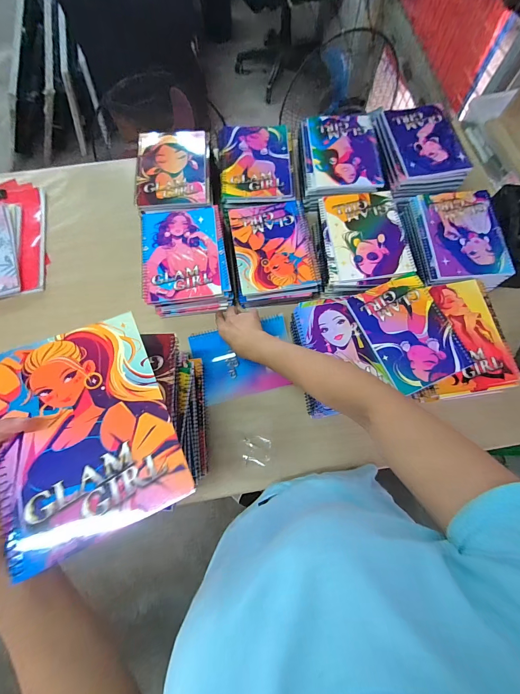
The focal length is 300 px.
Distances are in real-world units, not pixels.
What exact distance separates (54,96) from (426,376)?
2558 mm

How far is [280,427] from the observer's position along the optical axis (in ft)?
1.99

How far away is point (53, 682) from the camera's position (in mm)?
278

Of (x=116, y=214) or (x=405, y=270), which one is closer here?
(x=405, y=270)

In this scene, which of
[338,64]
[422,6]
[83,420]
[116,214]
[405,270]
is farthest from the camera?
[422,6]

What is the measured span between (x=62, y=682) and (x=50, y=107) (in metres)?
2.63

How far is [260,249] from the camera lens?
0.61 m

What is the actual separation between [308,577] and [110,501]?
0.17m

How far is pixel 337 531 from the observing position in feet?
0.80

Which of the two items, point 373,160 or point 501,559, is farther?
point 373,160

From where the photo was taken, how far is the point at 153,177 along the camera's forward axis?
0.66m

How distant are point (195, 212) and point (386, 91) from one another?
1.72 meters

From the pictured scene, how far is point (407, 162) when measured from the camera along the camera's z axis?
0.67 metres

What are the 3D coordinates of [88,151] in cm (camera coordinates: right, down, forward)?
(-123.3, -141.2, 217.2)

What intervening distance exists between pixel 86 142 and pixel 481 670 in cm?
285.4

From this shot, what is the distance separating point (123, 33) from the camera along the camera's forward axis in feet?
5.49

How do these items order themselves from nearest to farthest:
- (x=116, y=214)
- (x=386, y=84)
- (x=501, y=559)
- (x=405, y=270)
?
(x=501, y=559), (x=405, y=270), (x=116, y=214), (x=386, y=84)

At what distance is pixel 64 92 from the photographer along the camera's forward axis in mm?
1864

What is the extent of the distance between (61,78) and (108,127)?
0.32 meters

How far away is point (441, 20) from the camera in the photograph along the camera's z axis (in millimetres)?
1099

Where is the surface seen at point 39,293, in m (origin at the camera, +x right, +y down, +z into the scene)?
(-0.498, -0.121, 0.689)

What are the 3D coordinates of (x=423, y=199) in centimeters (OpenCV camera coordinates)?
(35.2, -31.6, 63.0)

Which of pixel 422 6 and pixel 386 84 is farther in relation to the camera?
pixel 386 84
